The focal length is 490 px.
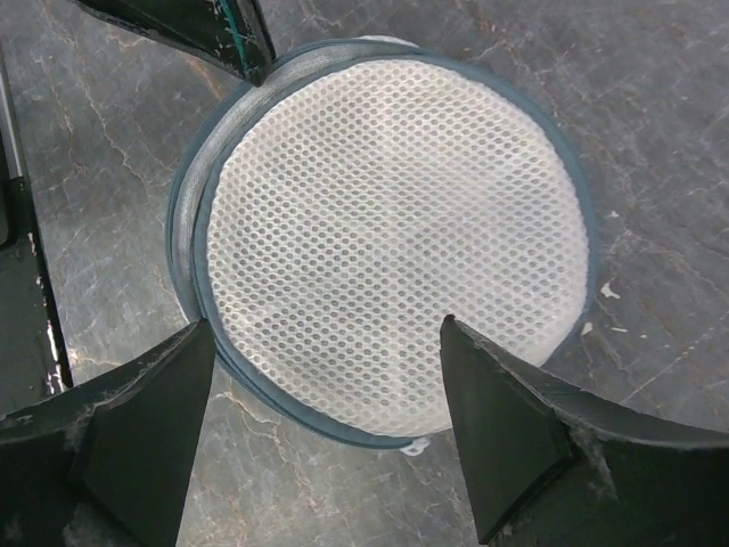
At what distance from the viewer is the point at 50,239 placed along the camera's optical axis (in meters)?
0.349

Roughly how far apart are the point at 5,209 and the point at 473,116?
34.3cm

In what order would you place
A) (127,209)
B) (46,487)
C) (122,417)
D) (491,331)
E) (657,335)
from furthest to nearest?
1. (127,209)
2. (657,335)
3. (491,331)
4. (122,417)
5. (46,487)

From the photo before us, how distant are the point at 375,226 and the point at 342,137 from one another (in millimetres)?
41

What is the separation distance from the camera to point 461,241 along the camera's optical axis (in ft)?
0.654

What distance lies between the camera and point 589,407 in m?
0.085

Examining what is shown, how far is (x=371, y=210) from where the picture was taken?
0.204 meters

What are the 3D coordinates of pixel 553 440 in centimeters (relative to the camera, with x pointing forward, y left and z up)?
(7.6, -2.8, -2.5)

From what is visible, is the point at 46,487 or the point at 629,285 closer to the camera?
the point at 46,487

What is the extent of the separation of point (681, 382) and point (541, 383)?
23.9 centimetres

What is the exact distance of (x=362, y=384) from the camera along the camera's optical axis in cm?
18.9

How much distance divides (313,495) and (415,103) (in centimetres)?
23.3

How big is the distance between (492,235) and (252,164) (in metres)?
0.104

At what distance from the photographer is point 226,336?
7.63 inches

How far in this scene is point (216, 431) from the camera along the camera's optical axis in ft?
1.027

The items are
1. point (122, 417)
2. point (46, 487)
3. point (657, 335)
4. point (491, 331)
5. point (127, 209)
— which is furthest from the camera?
point (127, 209)

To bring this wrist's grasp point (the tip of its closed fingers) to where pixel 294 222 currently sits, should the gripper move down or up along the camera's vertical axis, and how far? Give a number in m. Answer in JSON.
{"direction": "up", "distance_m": 0.039}

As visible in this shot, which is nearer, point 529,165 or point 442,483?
point 529,165

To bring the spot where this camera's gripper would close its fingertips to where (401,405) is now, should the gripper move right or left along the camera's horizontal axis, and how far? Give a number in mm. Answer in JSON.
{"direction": "right", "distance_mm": 25}

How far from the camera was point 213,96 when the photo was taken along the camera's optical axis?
348 millimetres

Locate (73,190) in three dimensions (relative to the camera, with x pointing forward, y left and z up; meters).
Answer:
(0.353, 0.218, 0.062)

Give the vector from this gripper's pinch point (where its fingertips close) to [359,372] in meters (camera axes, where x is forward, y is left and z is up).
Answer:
(0.041, -0.010, -0.021)

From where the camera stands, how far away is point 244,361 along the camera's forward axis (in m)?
0.192

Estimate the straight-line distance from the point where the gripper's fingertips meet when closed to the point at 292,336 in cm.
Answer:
4.9

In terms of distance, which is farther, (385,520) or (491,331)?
(385,520)

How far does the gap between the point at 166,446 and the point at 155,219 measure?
27.1cm

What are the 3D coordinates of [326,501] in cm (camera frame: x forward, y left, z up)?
(29.8, 2.4, -13.9)
